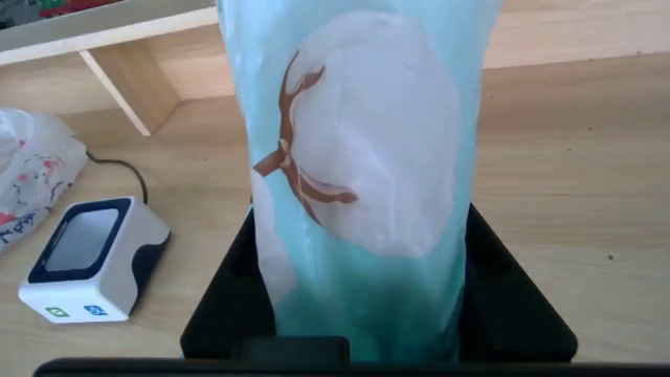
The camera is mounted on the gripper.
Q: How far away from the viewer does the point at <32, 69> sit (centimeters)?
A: About 68.1 cm from the camera.
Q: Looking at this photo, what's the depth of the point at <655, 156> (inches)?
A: Roughly 13.2 in from the viewpoint.
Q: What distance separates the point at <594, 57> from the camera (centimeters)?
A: 43.8 cm, roughly.
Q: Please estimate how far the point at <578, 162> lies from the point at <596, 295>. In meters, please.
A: It's about 0.153 m.
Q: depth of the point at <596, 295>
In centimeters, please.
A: Somewhere near 25.9 cm.
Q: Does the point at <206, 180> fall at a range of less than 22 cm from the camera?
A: No.
